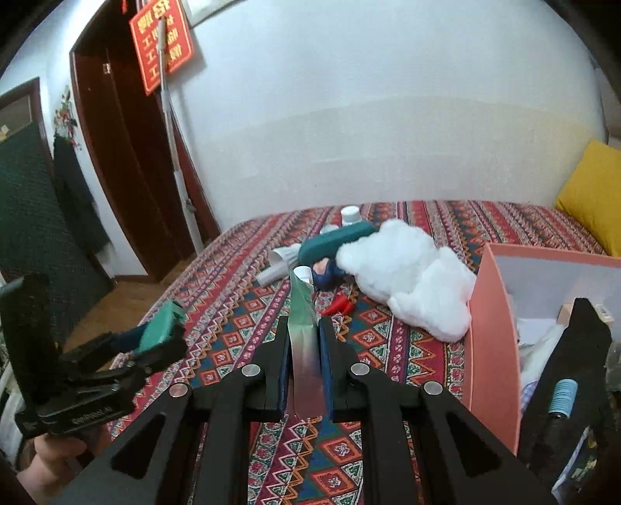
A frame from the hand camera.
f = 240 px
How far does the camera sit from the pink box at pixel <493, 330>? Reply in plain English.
Seen from the camera, the pink box at pixel <493, 330> lies at a depth of 16.2 cm.

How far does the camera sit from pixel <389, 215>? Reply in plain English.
Seen from the camera, pixel <389, 215> lies at a depth of 58.9 cm.

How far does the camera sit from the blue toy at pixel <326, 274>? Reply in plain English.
Seen from the camera, the blue toy at pixel <326, 274> lies at a depth of 41.0 cm.

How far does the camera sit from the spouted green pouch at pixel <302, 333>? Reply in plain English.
Seen from the camera, the spouted green pouch at pixel <302, 333> lies at a depth of 10.1 cm.

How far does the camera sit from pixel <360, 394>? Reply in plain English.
Seen from the camera, pixel <360, 394> lies at a depth of 6.9 cm.

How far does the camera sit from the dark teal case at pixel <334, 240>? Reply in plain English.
Seen from the camera, the dark teal case at pixel <334, 240> lies at a depth of 44.7 cm.

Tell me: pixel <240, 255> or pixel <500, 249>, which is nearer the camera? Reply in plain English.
Looking at pixel <240, 255> and pixel <500, 249>, the camera sits closer to pixel <500, 249>.

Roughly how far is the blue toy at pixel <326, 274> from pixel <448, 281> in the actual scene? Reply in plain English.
distance from the blue toy at pixel <326, 274> to pixel <448, 281> is roughly 20.4 cm

